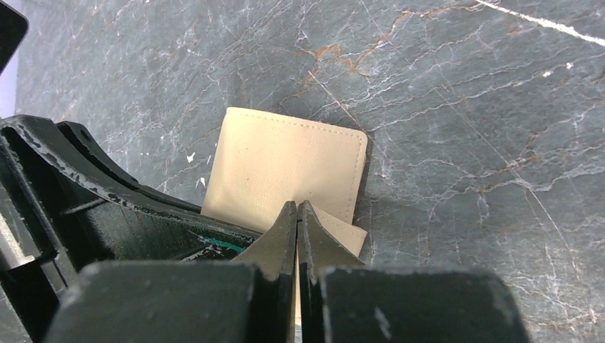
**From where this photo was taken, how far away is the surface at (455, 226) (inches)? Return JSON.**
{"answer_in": 5.4}

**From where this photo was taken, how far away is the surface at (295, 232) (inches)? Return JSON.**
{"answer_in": 4.1}

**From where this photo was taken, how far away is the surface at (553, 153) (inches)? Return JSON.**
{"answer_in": 4.7}

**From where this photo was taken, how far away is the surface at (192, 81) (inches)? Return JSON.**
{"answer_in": 10.0}

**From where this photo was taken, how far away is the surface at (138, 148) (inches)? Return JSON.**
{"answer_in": 11.6}

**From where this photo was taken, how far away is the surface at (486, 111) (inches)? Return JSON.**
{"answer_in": 5.3}

